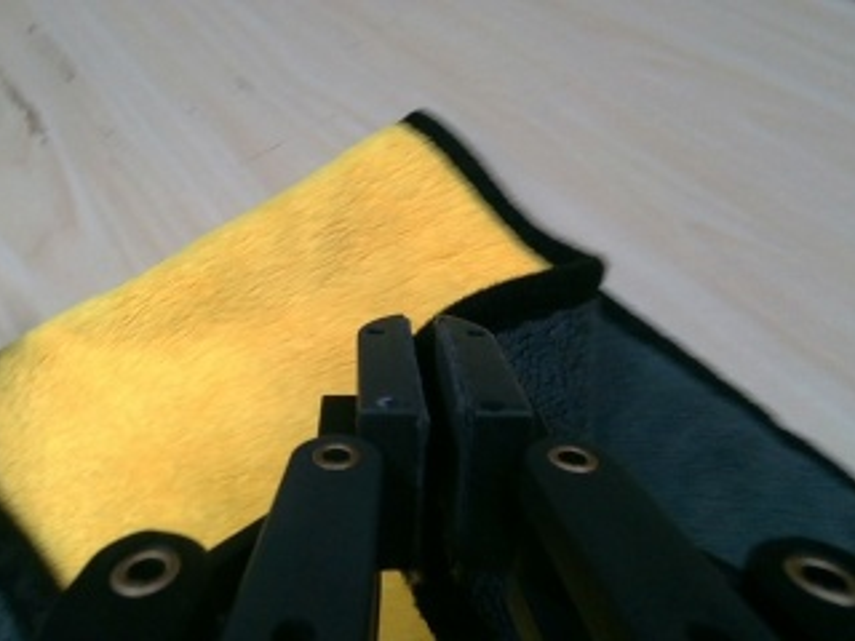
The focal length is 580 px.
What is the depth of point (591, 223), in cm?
19.5
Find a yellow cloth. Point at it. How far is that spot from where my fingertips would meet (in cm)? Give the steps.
Where the fingertips would meet: pixel (408, 354), depth ≈ 11.2 cm
Yellow cloth: pixel (145, 409), depth ≈ 15.1 cm
Ahead = object depth − fingertip depth = 15.1 − 11.2 = 3.9 cm
Right of the fingertips ≈ -6.5 cm
Down from the fingertips ≈ 1.7 cm
Straight-line distance = √(ahead² + right² + down²) = √(3.9² + (-6.5)² + 1.7²) = 7.8 cm
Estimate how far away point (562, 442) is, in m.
0.073
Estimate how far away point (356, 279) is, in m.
0.168
